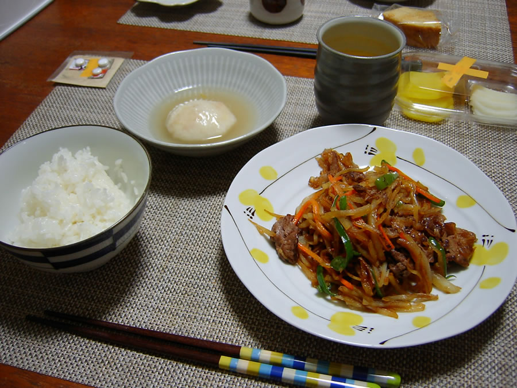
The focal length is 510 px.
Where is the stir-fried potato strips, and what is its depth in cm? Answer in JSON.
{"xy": [371, 237], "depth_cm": 35.1}
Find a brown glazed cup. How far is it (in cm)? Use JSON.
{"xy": [357, 69], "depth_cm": 40.3}
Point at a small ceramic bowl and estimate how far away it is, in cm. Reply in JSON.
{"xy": [199, 82], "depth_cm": 50.4}
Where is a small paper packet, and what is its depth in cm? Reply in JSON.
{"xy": [90, 68], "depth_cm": 54.2}
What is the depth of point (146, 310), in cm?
36.2
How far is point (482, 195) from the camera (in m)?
0.375
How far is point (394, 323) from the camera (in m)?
0.325
